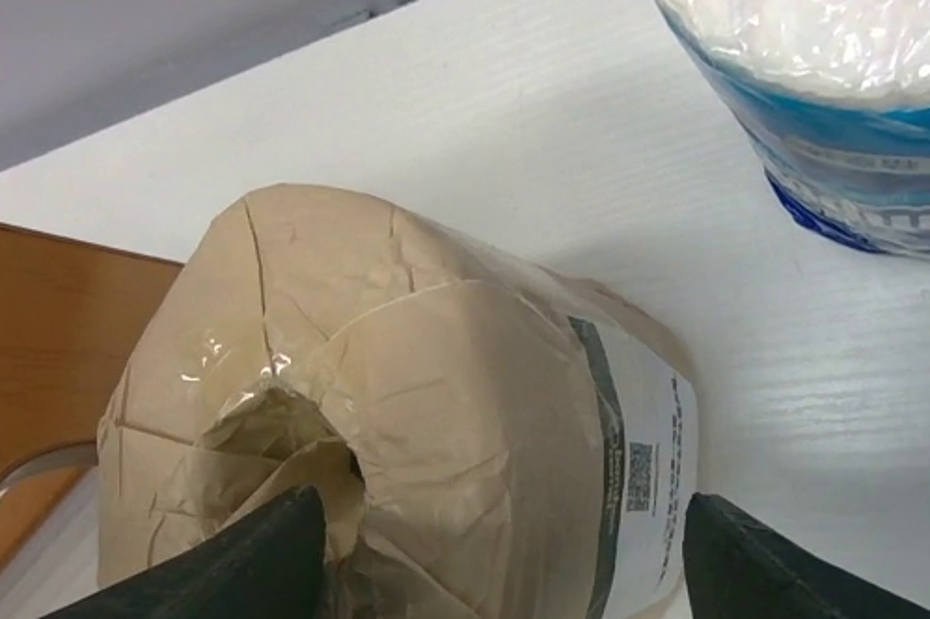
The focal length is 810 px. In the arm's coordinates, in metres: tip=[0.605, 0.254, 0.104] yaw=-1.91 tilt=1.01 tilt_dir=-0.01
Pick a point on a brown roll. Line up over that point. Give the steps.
Brown roll: pixel (481, 427)
Spot straight below the gripper: (503, 504)
Gap right in the picture: about 0.008 m, after correcting for the viewing angle (in raw pixels, the point is left of the landing spot)
Gap up in the picture: about 0.013 m
Picture right, in the arm's axes = (cos(yaw), sin(yaw)) = (cos(-1.91), sin(-1.91)) = (-0.333, -0.943)
Picture up, in the arm's axes = (-sin(yaw), cos(yaw)) = (0.943, -0.333)
Move = gap right * picture right + gap up * picture up = 0.008 * (-0.333, -0.943) + 0.013 * (0.943, -0.333) = (0.010, -0.012) m
Goal = tip + move = (0.605, 0.254) + (0.010, -0.012) = (0.615, 0.242) m
Distance to move = sqrt(0.010^2 + (-0.012)^2) = 0.016 m
Lined up before the move (within 0.02 m)? 0.016 < 0.02, so yes
